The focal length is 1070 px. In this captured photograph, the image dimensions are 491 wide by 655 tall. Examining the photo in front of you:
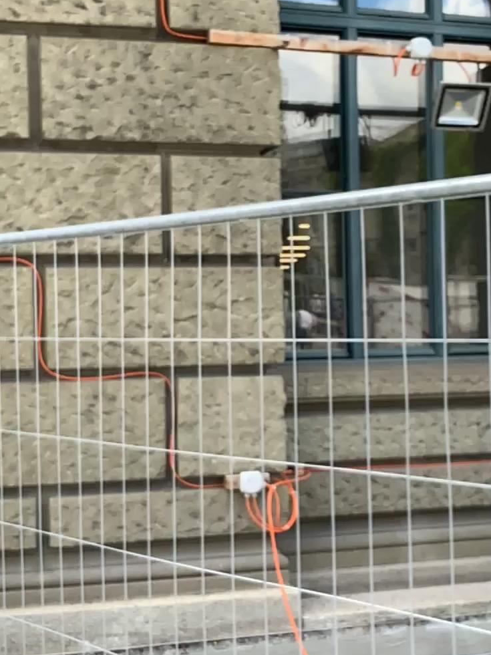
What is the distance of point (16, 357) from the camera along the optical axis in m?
4.69

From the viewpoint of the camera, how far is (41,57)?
4.77 m

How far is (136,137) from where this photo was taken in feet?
15.9

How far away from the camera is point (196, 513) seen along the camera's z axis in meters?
4.89

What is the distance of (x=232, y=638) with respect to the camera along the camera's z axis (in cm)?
482

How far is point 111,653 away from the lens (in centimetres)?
477

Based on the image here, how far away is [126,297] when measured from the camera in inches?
187

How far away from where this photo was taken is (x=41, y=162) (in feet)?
15.6

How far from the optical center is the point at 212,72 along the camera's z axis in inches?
193
